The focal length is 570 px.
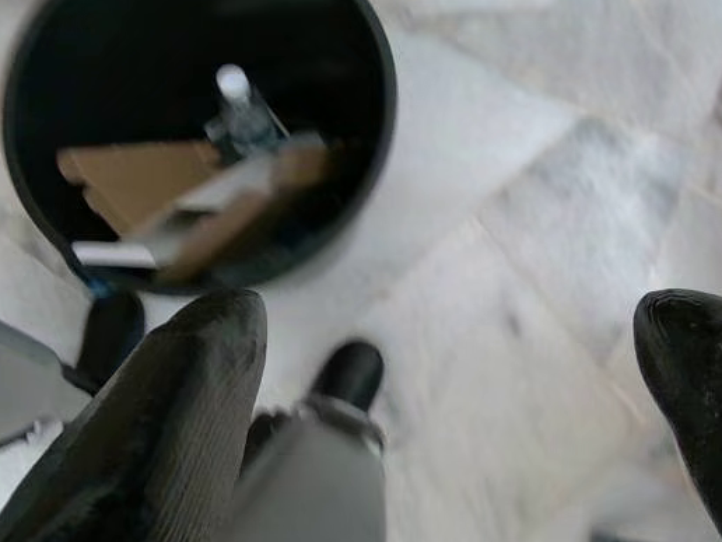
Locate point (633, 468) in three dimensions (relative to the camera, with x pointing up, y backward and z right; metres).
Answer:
(-0.221, -0.642, 0.304)

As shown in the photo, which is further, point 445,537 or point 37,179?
point 445,537

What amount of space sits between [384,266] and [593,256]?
240 millimetres

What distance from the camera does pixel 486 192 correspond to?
0.661 meters

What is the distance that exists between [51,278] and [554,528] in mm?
641

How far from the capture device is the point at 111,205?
458mm

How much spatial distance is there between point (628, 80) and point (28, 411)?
689 millimetres

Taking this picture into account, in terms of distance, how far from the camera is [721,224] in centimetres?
65.8

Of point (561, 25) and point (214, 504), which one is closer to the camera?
point (214, 504)

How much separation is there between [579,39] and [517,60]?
0.079 m

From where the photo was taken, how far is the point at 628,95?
0.669 m

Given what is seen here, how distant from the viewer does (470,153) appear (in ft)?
2.183

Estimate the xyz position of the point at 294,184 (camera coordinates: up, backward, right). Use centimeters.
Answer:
(6.8, -44.7, -5.3)

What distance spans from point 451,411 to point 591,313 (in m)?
0.194

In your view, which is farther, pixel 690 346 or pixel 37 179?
pixel 37 179

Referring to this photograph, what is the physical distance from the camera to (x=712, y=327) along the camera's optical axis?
0.255 feet

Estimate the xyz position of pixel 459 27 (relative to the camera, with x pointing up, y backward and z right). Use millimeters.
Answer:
(289, -680, 116)

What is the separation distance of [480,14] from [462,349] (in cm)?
39.5

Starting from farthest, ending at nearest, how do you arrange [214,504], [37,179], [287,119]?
1. [287,119]
2. [37,179]
3. [214,504]

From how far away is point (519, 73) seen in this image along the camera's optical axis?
67.4cm

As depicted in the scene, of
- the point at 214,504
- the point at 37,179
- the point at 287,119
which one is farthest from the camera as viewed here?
the point at 287,119

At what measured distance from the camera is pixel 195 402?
68 mm

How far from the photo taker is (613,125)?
0.667 meters
